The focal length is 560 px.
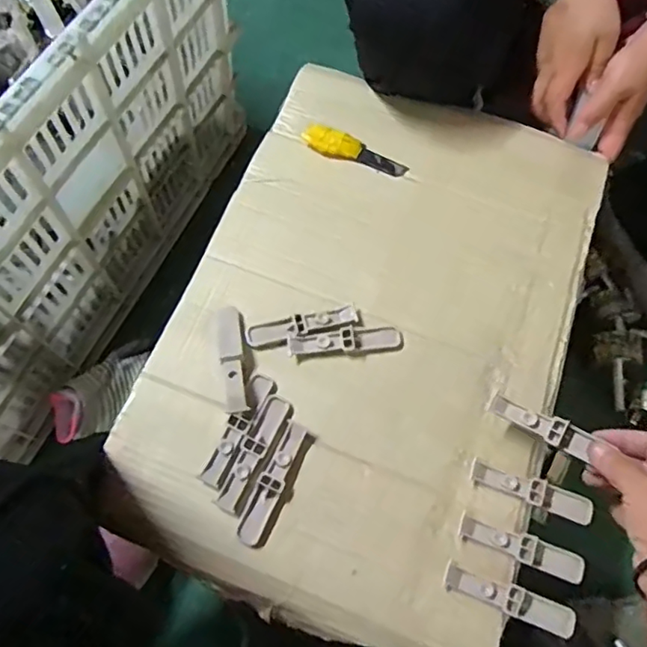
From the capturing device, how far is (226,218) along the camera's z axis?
54.2 cm

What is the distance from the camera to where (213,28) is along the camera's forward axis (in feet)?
2.29

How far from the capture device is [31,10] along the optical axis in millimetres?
621

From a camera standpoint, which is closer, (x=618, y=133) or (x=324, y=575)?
(x=324, y=575)

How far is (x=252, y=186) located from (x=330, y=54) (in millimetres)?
750

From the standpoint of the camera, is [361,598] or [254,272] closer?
[361,598]

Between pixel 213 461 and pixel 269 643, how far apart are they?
0.35m

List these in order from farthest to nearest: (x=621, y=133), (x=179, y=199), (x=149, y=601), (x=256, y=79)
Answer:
(x=256, y=79) → (x=179, y=199) → (x=149, y=601) → (x=621, y=133)

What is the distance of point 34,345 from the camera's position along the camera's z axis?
653 mm

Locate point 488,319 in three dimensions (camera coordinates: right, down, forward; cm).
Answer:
(15.4, -0.4, 52.3)

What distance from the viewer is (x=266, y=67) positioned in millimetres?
1084

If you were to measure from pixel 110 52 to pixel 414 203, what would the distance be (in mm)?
340

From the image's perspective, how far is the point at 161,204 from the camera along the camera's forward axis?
79.4 centimetres

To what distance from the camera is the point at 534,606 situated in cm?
42.6

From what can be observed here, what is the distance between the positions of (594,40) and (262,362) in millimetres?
458

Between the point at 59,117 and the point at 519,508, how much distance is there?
53.9 cm

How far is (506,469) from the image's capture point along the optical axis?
0.47 m

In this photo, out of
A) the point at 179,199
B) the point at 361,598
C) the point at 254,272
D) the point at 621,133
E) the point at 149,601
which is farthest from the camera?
the point at 179,199

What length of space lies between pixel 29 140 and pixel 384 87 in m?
0.37

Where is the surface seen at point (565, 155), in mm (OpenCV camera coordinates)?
(253, -177, 587)

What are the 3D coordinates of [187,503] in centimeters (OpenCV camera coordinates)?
(-10.8, 14.2, 44.0)

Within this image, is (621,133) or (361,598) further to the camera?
(621,133)

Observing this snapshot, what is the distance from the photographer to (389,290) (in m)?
0.54
